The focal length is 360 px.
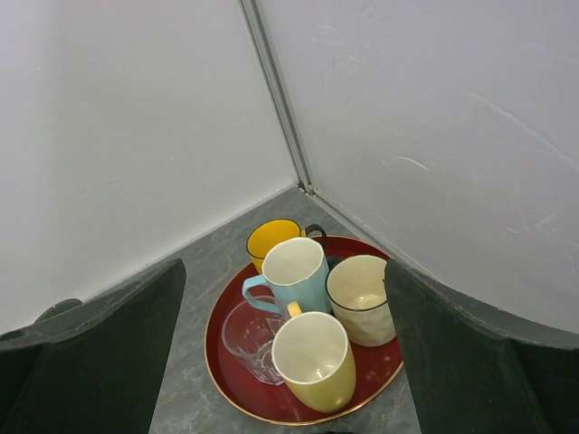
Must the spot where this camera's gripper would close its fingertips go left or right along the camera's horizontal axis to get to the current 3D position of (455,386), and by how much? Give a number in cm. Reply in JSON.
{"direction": "right", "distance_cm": 4.4}

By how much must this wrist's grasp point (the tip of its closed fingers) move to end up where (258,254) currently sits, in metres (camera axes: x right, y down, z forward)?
(-0.043, 0.035, 0.393)

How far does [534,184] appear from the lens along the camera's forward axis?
0.32 m

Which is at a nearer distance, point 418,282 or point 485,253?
point 418,282

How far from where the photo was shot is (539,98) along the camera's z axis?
27.3 cm

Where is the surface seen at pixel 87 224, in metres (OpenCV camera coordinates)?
(-0.384, 0.013, 0.673)

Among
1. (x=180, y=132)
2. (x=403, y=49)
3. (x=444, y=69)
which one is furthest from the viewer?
(x=180, y=132)

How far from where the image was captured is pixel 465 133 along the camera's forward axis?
35.5 centimetres

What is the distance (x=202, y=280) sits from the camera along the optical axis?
0.65 metres

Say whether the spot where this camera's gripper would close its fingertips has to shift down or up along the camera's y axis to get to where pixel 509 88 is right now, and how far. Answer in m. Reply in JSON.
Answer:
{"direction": "up", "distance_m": 0.128}

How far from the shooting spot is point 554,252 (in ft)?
1.09

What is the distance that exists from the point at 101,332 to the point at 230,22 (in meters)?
0.67

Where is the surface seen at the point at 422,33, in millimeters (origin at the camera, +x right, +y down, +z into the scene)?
(131, -180, 341)

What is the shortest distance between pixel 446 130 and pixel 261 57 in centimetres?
42.3

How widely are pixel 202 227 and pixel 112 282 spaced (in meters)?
0.22

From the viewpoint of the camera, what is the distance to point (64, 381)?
70mm

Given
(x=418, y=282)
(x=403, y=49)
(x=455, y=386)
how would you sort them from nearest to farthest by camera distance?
1. (x=455, y=386)
2. (x=418, y=282)
3. (x=403, y=49)

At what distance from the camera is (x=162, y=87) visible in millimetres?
629

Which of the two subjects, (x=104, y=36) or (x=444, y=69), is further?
(x=104, y=36)

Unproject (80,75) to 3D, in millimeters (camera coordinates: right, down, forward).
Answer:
(-338, -231, 569)

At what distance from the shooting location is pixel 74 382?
2.87 inches

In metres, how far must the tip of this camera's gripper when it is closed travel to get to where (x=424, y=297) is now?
0.06

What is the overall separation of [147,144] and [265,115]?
24.3cm

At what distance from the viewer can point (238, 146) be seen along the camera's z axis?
0.74m

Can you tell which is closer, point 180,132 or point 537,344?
point 537,344

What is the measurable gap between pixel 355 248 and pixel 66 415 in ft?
1.73

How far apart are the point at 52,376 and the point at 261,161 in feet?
2.40
